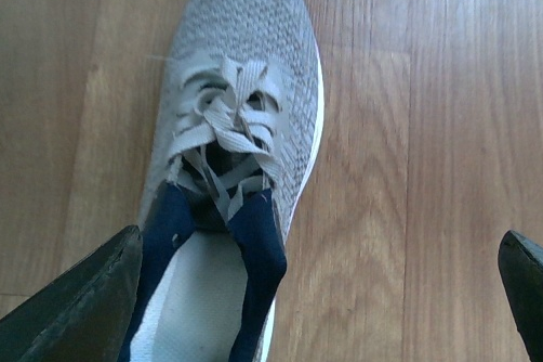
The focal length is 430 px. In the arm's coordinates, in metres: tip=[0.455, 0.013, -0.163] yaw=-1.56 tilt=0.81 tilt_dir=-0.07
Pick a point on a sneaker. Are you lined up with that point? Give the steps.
Sneaker: at (237, 97)
Where the gripper would land if it went straight down: (291, 252)
Gap right in the picture: about -0.023 m
Gap up in the picture: about 0.062 m
Picture right, in the arm's axes = (cos(yaw), sin(yaw)) = (cos(-1.56), sin(-1.56)) = (0.011, -1.000)
Picture up, in the arm's axes = (-sin(yaw), cos(yaw)) = (1.000, 0.011)
Move = gap right * picture right + gap up * picture up = -0.023 * (0.011, -1.000) + 0.062 * (1.000, 0.011) = (0.062, 0.024) m
Goal = tip + move = (0.455, 0.013) + (0.062, 0.024) = (0.517, 0.037) m
Length of the move = sqrt(0.062^2 + 0.024^2) = 0.066 m
Lined up (within 0.02 m)? 0.066 >= 0.02, so no
